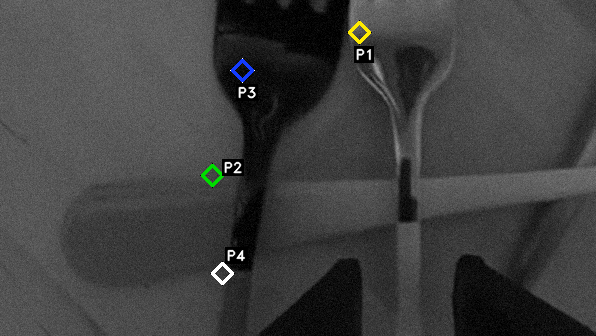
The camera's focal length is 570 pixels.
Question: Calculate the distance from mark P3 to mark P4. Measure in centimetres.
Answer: 4.2

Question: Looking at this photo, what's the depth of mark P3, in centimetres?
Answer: 11.5

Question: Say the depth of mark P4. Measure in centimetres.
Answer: 11.9

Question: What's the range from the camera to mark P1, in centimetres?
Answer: 11.4

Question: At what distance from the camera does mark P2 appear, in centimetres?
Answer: 11.9

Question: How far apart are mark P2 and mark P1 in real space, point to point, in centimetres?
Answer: 4.2

